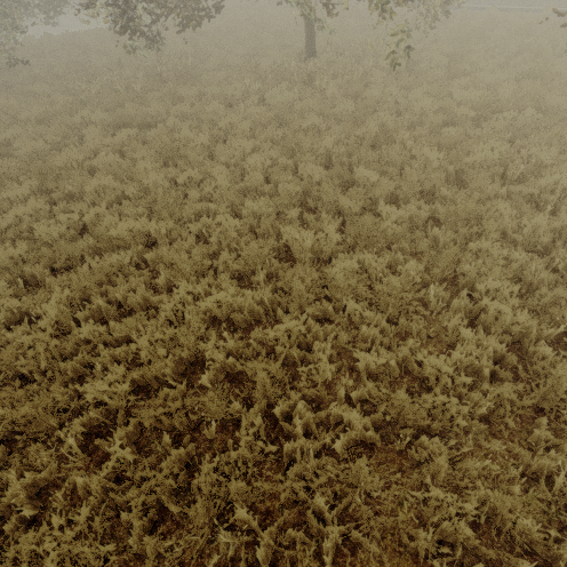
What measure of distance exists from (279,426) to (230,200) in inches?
177

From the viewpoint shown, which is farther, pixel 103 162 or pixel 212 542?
pixel 103 162

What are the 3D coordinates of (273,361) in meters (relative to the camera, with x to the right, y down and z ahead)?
(-0.12, 0.93, 4.42)

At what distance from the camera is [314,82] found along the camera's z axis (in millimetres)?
11238

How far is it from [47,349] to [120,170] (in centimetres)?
472

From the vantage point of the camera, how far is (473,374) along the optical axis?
4.43m

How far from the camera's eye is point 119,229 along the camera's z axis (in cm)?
624

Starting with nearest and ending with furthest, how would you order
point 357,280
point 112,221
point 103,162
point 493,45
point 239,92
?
point 357,280
point 112,221
point 103,162
point 239,92
point 493,45

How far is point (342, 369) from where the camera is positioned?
185 inches

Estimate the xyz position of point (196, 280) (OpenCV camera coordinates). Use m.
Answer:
(-1.42, -0.06, 5.92)

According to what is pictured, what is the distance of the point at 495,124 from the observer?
8.12 metres

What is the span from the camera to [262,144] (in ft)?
28.7

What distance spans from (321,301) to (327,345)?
87 cm

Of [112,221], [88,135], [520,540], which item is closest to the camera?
[520,540]

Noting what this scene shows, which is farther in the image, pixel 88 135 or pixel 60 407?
pixel 88 135

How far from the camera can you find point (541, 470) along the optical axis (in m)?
3.63

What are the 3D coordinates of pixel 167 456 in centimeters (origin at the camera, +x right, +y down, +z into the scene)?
(-117, 174, 376)

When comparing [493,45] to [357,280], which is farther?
[493,45]

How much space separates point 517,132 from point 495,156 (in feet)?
7.23

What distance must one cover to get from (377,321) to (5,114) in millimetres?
14873

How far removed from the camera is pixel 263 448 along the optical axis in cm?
410

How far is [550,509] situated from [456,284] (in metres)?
2.93

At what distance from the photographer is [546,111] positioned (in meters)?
9.19
